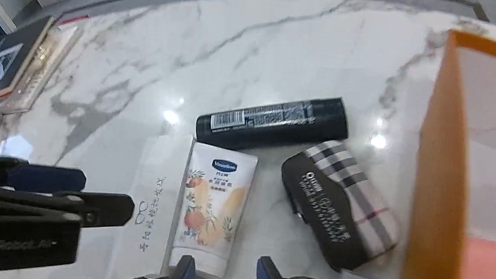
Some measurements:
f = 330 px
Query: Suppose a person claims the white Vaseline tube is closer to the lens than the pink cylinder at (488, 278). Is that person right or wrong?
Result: wrong
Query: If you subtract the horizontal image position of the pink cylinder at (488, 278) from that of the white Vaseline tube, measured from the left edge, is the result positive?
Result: no
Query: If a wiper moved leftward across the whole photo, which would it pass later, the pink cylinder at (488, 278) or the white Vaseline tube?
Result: the white Vaseline tube
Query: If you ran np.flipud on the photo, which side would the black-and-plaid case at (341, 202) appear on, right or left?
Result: right
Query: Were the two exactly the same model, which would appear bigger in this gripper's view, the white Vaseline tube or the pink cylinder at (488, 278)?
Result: the pink cylinder
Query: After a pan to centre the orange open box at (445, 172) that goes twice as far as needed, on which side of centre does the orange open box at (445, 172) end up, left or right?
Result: left
